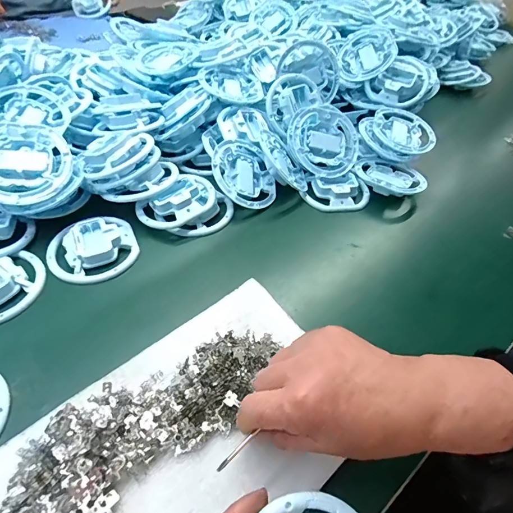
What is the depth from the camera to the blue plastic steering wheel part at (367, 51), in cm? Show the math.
Edge pixels: (337, 54), (397, 54)
Real span parallel to the image plane ≈ 10.4 cm
Apparent span = 397 - 337 = 60 px
Focal length ≈ 360 px
Distance from the camera = focal length * real span / apparent span = 360 * 10.4 / 60 = 62.4 cm
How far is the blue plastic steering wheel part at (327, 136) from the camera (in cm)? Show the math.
Edge pixels: (322, 104), (322, 177)
Real span parallel to the image plane ≈ 10.9 cm
Apparent span = 177 - 104 = 73 px
Distance from the camera = focal length * real span / apparent span = 360 * 10.9 / 73 = 53.8 cm
